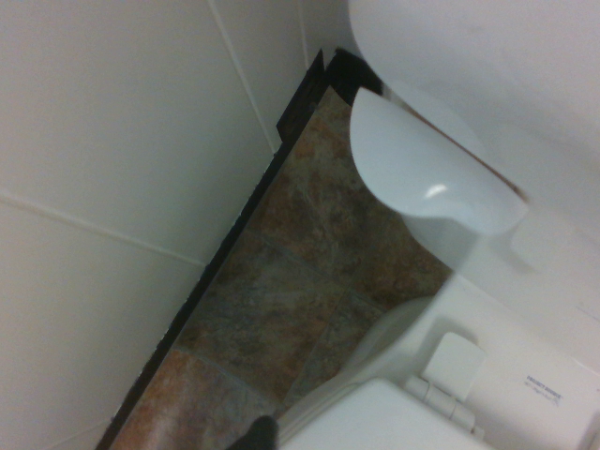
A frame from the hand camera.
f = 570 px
tiled floor (x, y) = <300, 262>
